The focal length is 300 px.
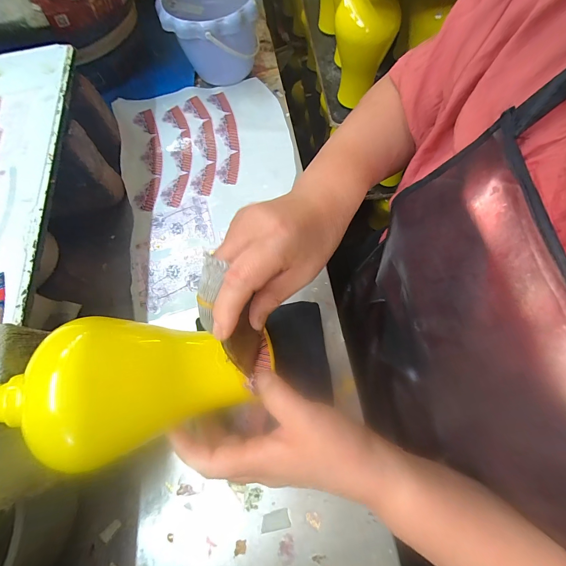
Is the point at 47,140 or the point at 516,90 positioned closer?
the point at 516,90

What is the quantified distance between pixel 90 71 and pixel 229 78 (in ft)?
0.750

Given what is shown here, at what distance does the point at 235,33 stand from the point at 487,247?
476 mm

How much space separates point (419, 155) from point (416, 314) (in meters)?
0.153

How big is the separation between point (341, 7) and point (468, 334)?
1.801ft

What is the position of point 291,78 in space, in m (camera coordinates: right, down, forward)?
(0.033, -0.753, 1.090)

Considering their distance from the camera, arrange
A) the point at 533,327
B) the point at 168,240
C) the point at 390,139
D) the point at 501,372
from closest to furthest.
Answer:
the point at 533,327 → the point at 501,372 → the point at 390,139 → the point at 168,240

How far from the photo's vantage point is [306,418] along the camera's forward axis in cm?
21.7

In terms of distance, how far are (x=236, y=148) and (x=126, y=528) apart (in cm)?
49.6

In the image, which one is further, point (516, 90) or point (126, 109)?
point (126, 109)

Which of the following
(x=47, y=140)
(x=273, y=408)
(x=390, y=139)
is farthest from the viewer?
(x=47, y=140)

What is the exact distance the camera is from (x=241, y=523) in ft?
1.028

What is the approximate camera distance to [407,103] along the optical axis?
0.938 feet

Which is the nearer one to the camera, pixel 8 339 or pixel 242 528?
pixel 8 339

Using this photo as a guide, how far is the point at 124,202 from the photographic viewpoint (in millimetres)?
462

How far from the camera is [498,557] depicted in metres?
0.204

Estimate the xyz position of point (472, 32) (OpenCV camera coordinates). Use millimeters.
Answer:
(131, -172, 197)

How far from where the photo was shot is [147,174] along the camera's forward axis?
48.1cm

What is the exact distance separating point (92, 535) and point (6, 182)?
0.368 meters

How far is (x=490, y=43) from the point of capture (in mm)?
191

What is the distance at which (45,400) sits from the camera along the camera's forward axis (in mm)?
212

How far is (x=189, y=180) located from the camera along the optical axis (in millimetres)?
472

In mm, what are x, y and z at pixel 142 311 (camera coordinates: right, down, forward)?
(-178, 35, 401)
